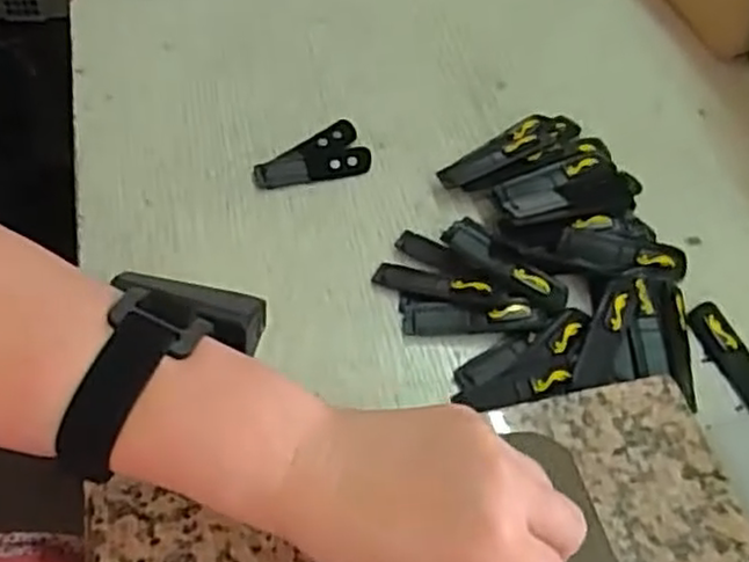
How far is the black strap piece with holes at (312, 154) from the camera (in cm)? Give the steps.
Edges: (255, 186), (356, 131)
Actual size: about 7.9 cm
Size in the image = sqrt((356 - 255)^2 + (186 - 131)^2) = 115 px
Focal length: about 800 px
Depth = focal length * actual size / size in the image = 800 * 7.9 / 115 = 55.0 cm
